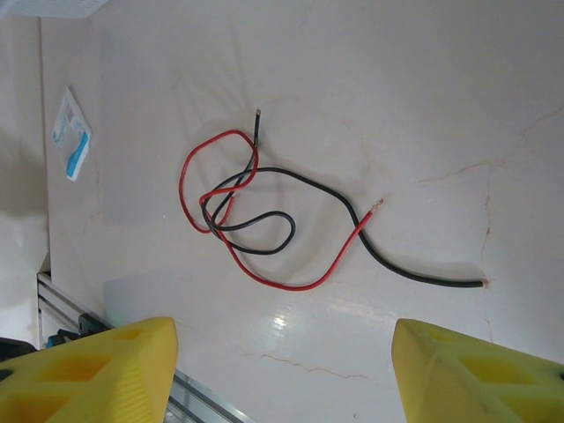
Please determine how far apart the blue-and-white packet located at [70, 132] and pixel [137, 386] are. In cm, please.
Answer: That's roughly 52.5 cm.
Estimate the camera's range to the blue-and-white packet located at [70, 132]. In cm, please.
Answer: I'd estimate 49.5 cm.
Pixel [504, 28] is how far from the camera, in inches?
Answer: Somewhere near 6.6 in.
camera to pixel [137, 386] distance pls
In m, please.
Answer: Looks like 0.072 m.
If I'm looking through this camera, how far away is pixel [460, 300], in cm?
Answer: Depth: 18.9 cm.
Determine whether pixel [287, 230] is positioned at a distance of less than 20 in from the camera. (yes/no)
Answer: Yes.
